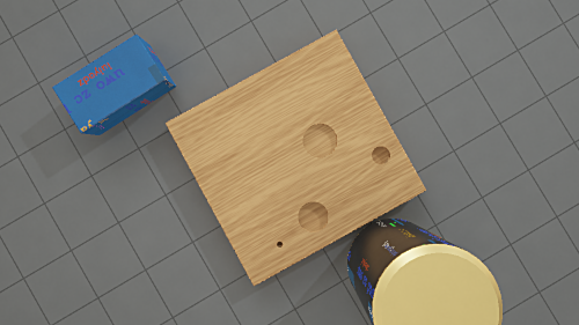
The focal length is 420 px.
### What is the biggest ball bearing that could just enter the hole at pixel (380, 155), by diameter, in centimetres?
About 1.5 cm.

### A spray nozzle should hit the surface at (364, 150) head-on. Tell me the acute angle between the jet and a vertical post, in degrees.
About 0 degrees.

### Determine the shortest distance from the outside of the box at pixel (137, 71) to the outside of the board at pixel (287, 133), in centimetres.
About 2.4 cm.

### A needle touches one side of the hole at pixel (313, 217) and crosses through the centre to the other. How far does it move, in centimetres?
About 2.4 cm.

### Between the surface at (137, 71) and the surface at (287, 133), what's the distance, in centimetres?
About 12.4 cm.

